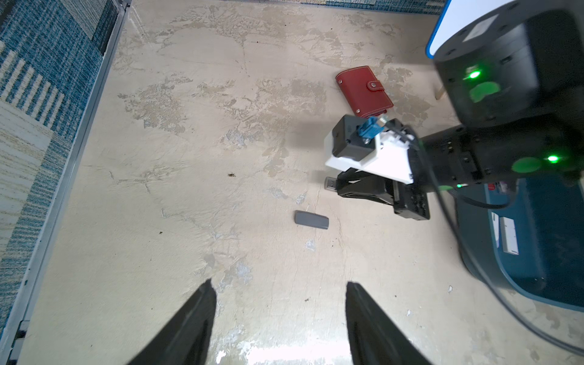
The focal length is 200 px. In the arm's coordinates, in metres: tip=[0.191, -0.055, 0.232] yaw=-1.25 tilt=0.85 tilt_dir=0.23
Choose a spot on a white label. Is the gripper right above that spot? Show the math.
White label: pixel (481, 27)
Going straight down, the gripper lands at: (269, 274)
Gap right in the picture ≈ 0.133 m
Gap up in the picture ≈ 0.153 m
Picture right, in the arm's axes = (cos(yaw), sin(yaw)) = (cos(-1.25), sin(-1.25)) = (0.315, -0.949)
Picture up, in the arm's axes = (-sin(yaw), cos(yaw)) = (0.949, 0.315)
Move = gap right × picture right + gap up × picture up = 0.133 × (0.315, -0.949) + 0.153 × (0.949, 0.315) = (0.187, -0.078) m
New position = tip + move = (0.191, -0.055) + (0.187, -0.078) = (0.378, -0.133) m
Length of the move = √(0.187² + (-0.078)²) = 0.203 m
Lined up (within 0.02 m)? 0.203 ≥ 0.02, so no
